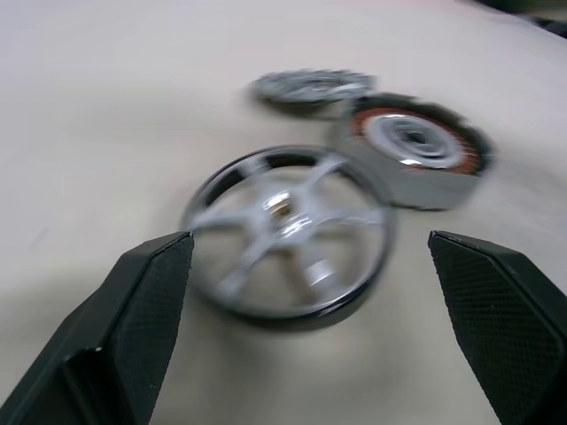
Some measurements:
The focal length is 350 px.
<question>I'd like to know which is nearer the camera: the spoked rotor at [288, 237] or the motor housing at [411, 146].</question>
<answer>spoked rotor</answer>
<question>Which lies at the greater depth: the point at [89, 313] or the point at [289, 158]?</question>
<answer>point at [289, 158]</answer>
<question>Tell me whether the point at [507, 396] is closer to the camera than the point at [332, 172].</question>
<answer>yes</answer>
